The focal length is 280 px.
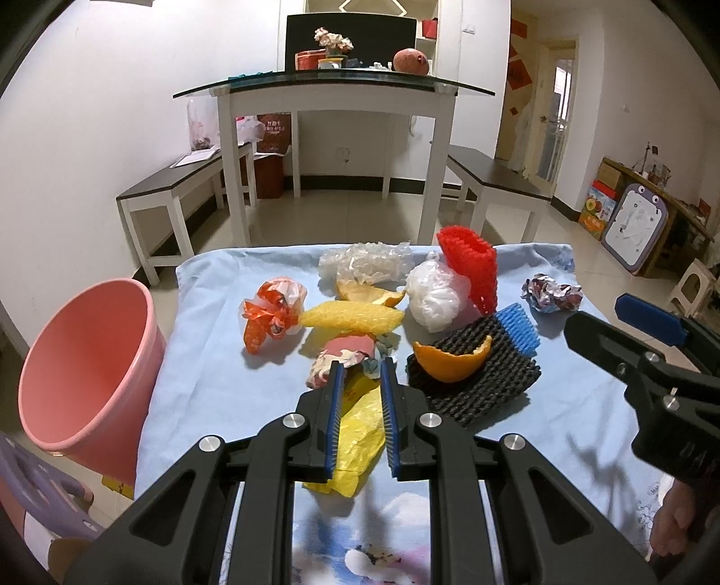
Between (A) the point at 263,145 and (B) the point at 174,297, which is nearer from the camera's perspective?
(B) the point at 174,297

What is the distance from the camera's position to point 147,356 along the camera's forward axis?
17.2 centimetres

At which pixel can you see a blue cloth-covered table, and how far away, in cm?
(216, 378), 19.9 cm

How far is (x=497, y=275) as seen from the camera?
1.064 ft

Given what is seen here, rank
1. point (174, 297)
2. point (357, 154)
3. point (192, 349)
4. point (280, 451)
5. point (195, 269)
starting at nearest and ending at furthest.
1. point (280, 451)
2. point (192, 349)
3. point (195, 269)
4. point (174, 297)
5. point (357, 154)

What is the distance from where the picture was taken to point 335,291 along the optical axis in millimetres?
293

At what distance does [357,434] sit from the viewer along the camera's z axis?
149mm

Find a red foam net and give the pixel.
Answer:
[473, 266]

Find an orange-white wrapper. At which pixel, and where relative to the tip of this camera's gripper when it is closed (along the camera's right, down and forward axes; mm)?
(270, 311), offset (-72, -23, 83)

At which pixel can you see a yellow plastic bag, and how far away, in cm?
(360,428), 15.3 cm

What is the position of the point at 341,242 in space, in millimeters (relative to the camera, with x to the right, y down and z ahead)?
(-97, -263, 1327)

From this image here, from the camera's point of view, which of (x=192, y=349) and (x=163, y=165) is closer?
(x=192, y=349)

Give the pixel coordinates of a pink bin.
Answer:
(86, 360)

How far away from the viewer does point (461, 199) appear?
1.734 metres

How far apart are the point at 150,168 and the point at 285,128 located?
879 mm

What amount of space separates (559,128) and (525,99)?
0.530m

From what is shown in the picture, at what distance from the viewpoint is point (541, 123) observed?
2248 mm

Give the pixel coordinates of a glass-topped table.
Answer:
(333, 90)

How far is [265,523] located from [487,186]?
3.243 ft

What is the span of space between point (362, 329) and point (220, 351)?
12.9 centimetres

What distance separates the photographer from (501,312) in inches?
9.79

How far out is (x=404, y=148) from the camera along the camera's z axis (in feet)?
5.580

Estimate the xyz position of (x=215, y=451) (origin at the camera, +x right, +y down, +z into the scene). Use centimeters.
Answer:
(-4.0, 4.3, 6.0)
